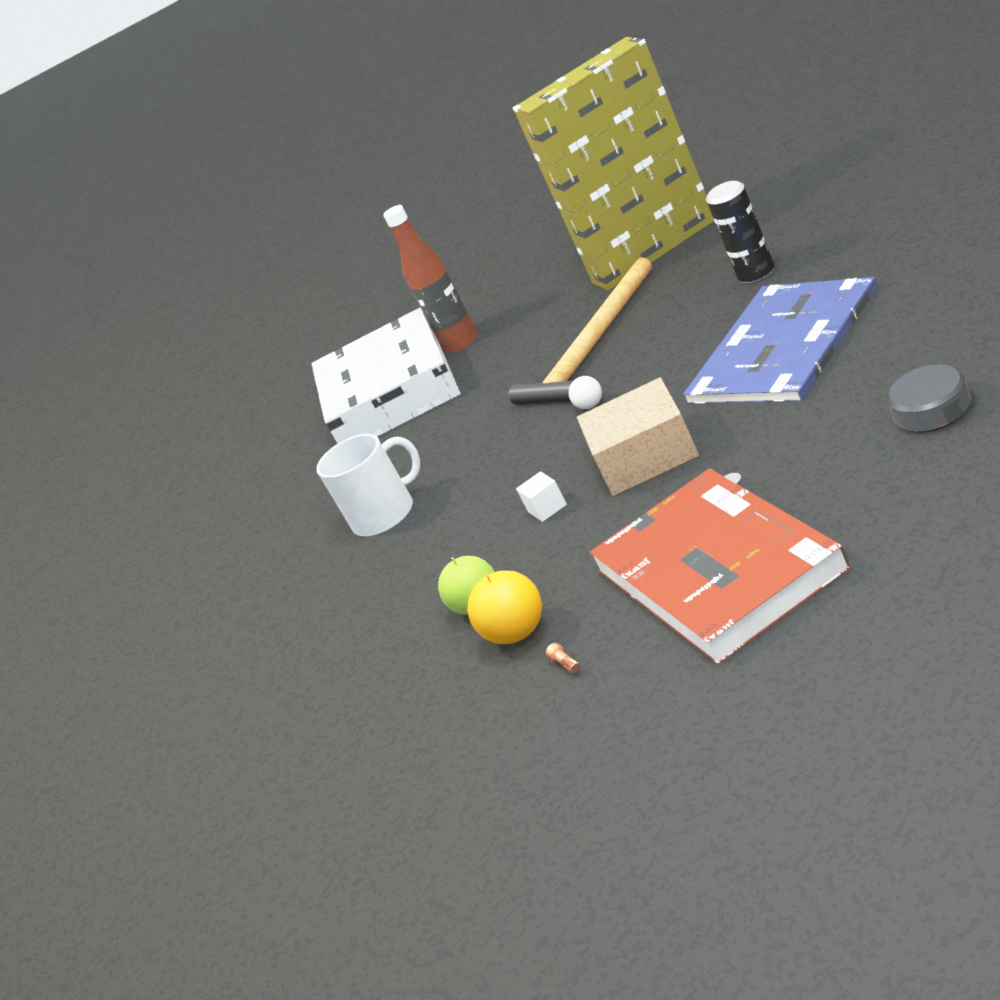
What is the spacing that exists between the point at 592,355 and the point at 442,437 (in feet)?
0.776

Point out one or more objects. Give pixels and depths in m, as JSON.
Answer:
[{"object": "bottle", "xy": [431, 286], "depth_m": 2.293}, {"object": "box", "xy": [384, 379], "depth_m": 2.235}]

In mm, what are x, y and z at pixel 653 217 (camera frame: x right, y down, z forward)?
(225, -415, 2282)

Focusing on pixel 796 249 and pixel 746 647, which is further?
pixel 796 249

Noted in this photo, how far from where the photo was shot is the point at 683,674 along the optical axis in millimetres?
1531

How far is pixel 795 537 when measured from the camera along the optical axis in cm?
158.0

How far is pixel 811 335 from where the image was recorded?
191.4cm

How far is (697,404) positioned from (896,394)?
0.298 m

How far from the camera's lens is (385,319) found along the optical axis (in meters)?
2.566

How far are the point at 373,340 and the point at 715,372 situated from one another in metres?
0.631

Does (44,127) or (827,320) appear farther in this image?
(44,127)

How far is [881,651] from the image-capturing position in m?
1.438

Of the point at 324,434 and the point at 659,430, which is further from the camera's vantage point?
the point at 324,434

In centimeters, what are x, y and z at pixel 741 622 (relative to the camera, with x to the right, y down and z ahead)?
(23.6, 12.0, 151.9)

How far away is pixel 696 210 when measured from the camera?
2.309m

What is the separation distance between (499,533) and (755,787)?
1.976 feet

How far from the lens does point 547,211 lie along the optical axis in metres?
2.640

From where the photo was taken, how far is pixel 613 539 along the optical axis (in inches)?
67.57
